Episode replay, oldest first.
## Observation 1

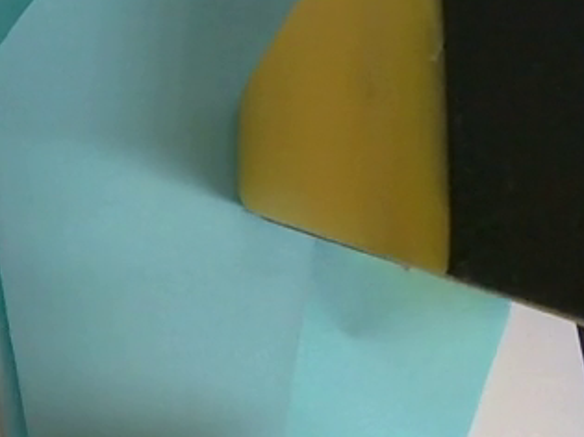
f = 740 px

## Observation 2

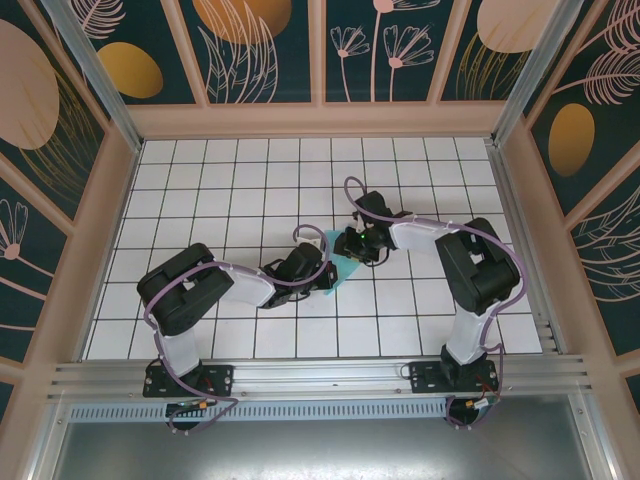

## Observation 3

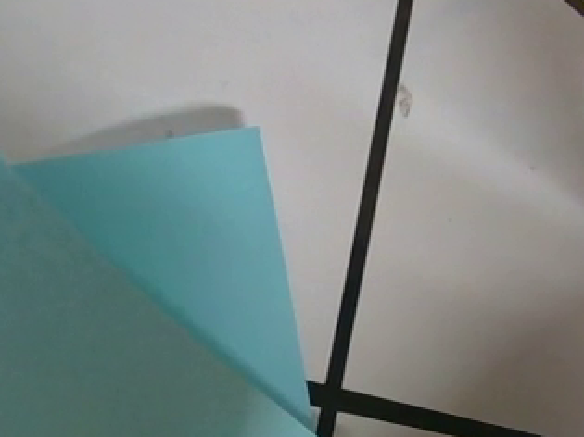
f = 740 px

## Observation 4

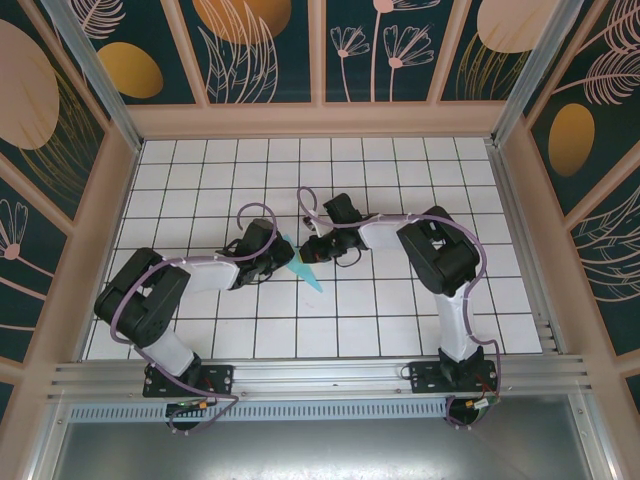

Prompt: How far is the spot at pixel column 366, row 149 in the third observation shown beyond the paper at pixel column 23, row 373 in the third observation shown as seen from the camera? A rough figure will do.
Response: Roughly 4 cm

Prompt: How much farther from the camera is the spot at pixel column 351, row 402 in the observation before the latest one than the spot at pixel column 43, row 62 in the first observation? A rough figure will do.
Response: 4 cm

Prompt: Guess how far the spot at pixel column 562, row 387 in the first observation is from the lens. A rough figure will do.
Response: Roughly 15 cm

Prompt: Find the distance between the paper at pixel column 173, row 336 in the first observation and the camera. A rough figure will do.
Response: Roughly 9 cm

